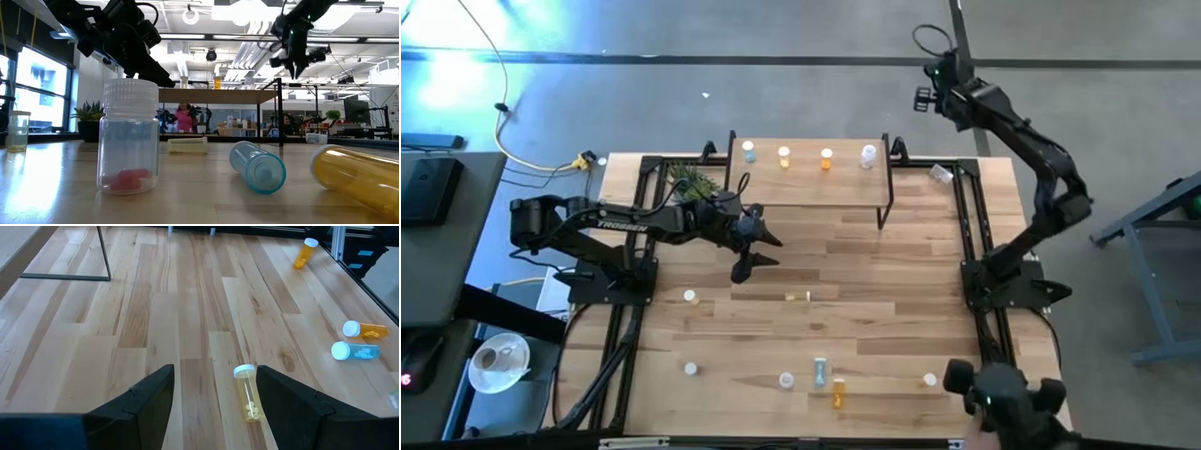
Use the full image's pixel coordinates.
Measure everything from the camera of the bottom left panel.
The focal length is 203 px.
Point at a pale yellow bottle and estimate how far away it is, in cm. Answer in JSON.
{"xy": [248, 393], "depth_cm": 24.7}
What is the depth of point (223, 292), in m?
0.367
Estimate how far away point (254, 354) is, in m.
0.286
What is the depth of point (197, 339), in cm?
29.2
